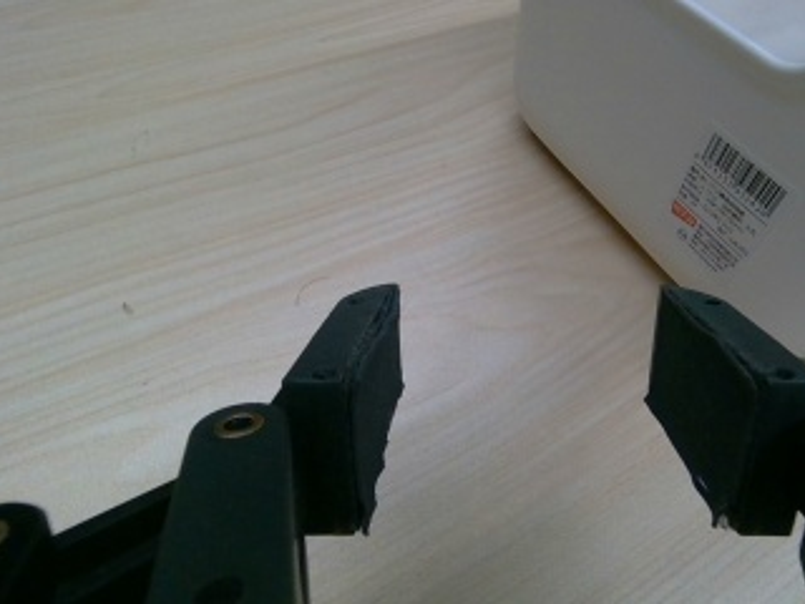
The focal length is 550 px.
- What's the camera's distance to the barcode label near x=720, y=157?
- Close to 14.1 centimeters.
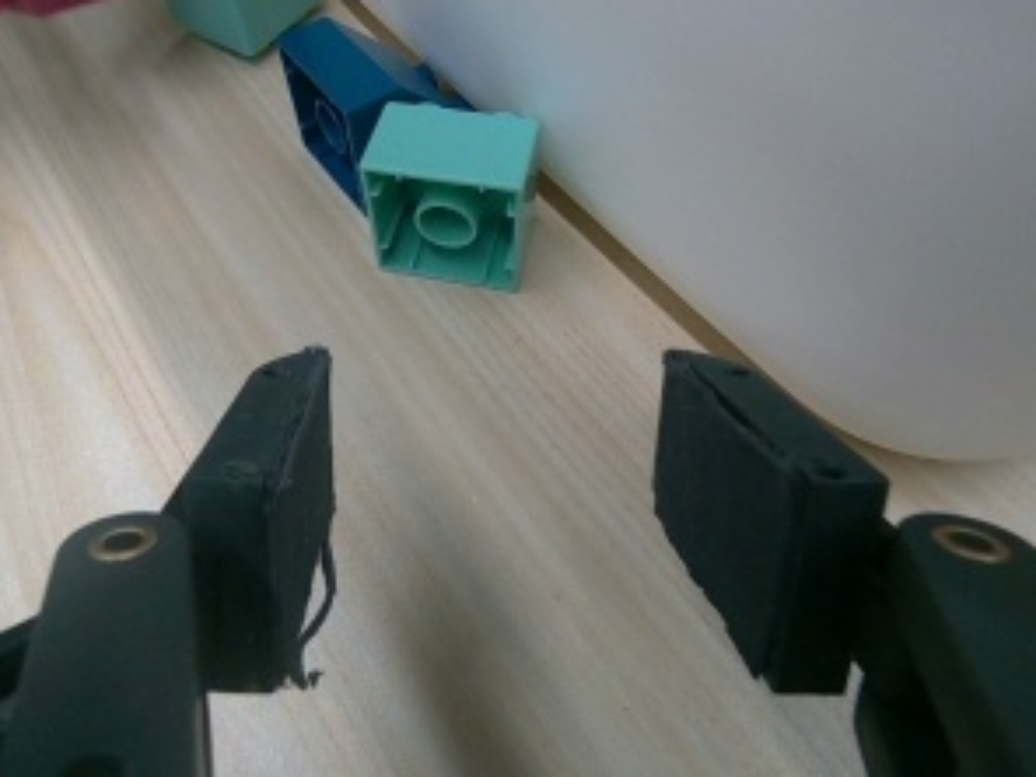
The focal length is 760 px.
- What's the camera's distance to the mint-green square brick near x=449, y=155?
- Close to 14.4 centimeters.
